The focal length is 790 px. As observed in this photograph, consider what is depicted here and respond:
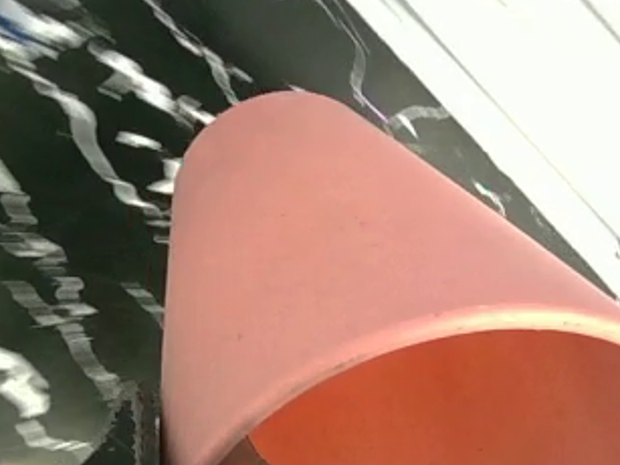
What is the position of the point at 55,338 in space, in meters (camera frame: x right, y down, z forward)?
(-0.106, 0.044, 0.317)

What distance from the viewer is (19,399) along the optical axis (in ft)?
1.039

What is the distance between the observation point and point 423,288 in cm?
10.6

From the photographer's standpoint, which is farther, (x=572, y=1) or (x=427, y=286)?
(x=572, y=1)

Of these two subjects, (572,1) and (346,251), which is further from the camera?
(572,1)

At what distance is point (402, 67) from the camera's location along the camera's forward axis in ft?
1.080

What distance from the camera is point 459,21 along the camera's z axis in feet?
1.086

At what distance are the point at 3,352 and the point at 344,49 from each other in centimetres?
18.6

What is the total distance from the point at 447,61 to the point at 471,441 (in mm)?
197

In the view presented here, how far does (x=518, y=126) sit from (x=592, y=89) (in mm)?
33

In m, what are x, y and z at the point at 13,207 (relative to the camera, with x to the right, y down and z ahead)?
(-0.121, -0.011, 0.311)

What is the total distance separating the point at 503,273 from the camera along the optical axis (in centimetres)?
11.0

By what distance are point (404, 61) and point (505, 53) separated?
4.0cm

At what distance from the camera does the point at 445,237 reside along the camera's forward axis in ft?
0.401

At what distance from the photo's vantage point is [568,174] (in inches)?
13.47

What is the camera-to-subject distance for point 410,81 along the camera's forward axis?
33.0 centimetres

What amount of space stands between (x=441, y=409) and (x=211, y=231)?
6.6 cm

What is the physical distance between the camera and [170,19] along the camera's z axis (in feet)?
1.033

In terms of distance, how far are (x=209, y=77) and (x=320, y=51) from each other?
0.045 meters

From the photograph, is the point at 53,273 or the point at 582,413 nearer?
the point at 582,413

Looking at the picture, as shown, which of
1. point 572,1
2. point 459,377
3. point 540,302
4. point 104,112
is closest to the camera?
point 540,302

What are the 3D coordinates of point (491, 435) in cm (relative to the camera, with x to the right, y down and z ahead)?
(3.7, 4.2, 16.8)

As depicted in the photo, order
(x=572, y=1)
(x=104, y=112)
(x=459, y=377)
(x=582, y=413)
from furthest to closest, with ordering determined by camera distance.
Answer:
(x=572, y=1) > (x=104, y=112) > (x=459, y=377) > (x=582, y=413)
